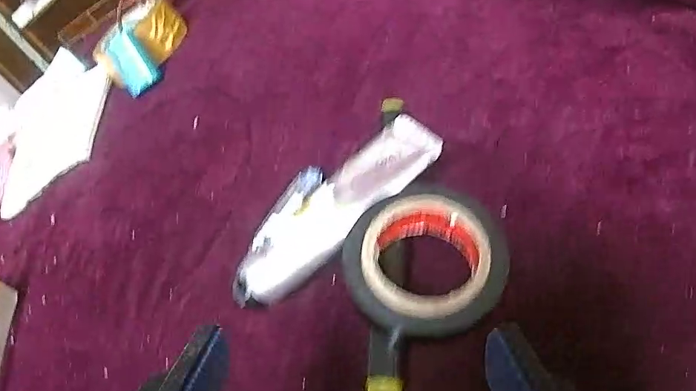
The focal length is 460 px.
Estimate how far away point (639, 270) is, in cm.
14.6
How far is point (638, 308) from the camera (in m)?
0.140
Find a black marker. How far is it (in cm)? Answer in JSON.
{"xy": [386, 367], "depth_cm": 15.8}
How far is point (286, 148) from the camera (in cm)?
27.0
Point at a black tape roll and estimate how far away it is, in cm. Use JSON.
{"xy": [426, 263], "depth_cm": 18.8}
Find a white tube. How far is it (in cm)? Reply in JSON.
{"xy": [342, 211], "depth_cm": 19.6}
